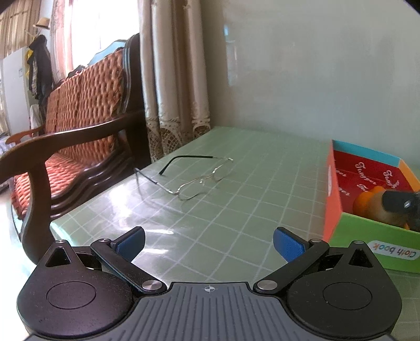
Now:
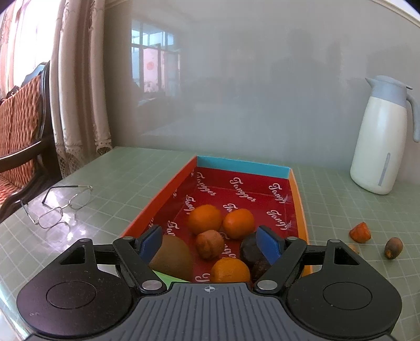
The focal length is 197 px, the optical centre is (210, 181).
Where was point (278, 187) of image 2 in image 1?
[390, 174]
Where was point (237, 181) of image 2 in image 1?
[361, 165]
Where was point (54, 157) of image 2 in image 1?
[142, 133]
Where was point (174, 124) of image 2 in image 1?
[282, 109]
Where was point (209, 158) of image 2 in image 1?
[342, 143]
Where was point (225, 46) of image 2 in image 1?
[330, 41]
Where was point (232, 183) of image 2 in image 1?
[357, 167]
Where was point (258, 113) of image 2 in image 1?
[360, 108]
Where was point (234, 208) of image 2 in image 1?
[365, 188]
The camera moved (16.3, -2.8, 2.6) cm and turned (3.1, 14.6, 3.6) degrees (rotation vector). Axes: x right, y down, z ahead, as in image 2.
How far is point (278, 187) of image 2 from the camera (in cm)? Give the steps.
Match in image 1: (390, 174)
Lens distortion: too large to triangulate
Depth by eye ≈ 32.8 cm
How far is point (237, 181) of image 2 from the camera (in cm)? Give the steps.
Match in image 1: (361, 165)
Lens distortion: too large to triangulate
Depth by eye ≈ 34.5 cm
